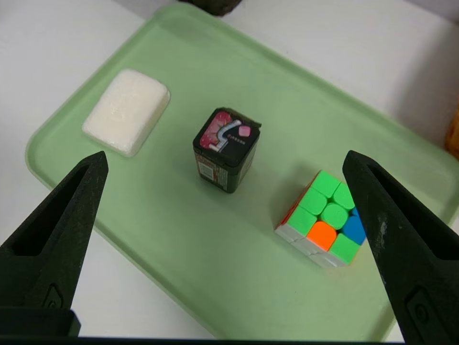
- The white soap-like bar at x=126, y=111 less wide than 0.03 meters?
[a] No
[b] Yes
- a
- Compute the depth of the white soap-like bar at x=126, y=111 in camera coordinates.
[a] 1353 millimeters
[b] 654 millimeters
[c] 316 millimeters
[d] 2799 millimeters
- c
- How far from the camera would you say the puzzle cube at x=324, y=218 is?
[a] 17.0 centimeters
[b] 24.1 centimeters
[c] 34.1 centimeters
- b
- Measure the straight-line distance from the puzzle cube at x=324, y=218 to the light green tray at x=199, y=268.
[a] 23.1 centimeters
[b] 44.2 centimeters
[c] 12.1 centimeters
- c
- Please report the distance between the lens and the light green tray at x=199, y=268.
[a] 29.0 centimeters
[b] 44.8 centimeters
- a
